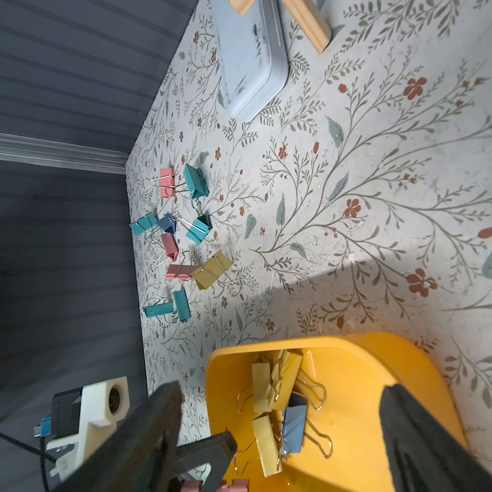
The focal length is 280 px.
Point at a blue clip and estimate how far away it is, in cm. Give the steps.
Position in the image: (195, 180)
Endpoints: (190, 165), (200, 196)
Span in the image = √((200 - 190)² + (196 - 165)²) = 33 px
Actual span ≈ 5.3 cm
Distance = focal length · actual span / span in the image = 280 · 5.3 / 33 = 45.0 cm
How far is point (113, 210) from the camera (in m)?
0.78
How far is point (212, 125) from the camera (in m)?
0.41
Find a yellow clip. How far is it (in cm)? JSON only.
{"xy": [260, 424], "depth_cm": 30.0}
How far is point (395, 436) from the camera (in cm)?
8.5
